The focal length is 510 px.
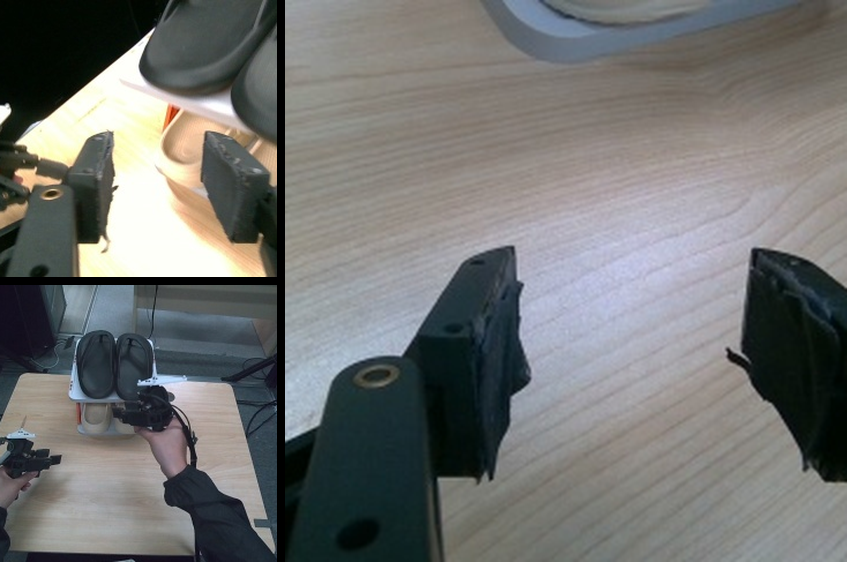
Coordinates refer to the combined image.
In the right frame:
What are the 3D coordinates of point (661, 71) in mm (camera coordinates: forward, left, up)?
(209, -39, 87)

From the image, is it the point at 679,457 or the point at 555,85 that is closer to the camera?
the point at 679,457

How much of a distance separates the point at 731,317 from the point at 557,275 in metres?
0.060

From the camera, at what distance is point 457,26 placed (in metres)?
0.191

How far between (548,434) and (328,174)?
3.97 inches

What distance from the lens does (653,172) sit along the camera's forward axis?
0.611 ft

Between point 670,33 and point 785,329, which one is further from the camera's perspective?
point 670,33

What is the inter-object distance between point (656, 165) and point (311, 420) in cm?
13.8

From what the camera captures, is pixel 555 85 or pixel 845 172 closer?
pixel 555 85

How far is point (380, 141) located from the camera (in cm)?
16.3

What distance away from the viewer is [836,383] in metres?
0.072

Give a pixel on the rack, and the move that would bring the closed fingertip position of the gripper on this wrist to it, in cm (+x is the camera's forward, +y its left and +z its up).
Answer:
(579, 40), offset (7.9, 0.9, 9.2)

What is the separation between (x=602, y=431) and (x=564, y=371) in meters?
0.020

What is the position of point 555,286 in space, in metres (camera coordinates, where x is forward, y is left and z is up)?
(0.158, 0.003, -0.002)

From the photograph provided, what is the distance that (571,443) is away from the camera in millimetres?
140

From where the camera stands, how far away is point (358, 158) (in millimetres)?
159

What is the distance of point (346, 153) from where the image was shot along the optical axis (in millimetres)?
159

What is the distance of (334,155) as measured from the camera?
0.517 ft
